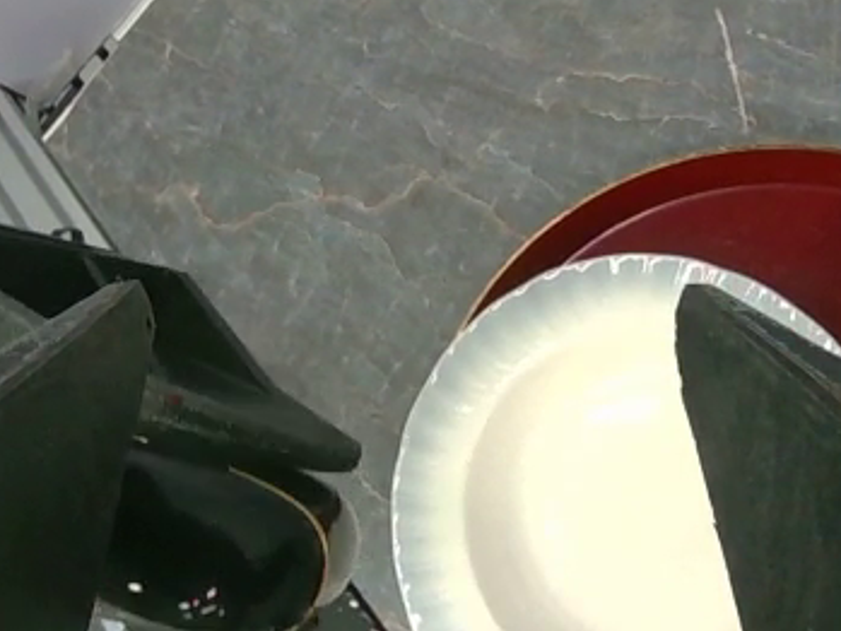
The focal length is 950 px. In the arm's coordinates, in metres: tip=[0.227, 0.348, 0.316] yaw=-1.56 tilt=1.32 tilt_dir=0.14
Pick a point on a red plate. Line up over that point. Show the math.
Red plate: at (832, 227)
Going straight down, the gripper lands at: (742, 483)
Error right in the image ≈ 0.054 m
Error up in the image ≈ 0.101 m
Image right, in the arm's axes = (cos(yaw), sin(yaw)) = (cos(-1.56), sin(-1.56)) = (0.011, -1.000)
Image up, in the arm's axes = (-sin(yaw), cos(yaw)) = (1.000, 0.011)
Move = error right × image right + error up × image up = 0.054 × (0.011, -1.000) + 0.101 × (1.000, 0.011) = (0.102, -0.053) m
New position = tip + move = (0.227, 0.348) + (0.102, -0.053) = (0.329, 0.295) m
Length of the move = √(0.102² + (-0.053)²) = 0.115 m
Lined up to begin with (within 0.02 m)? 0.115 ≥ 0.02, so no
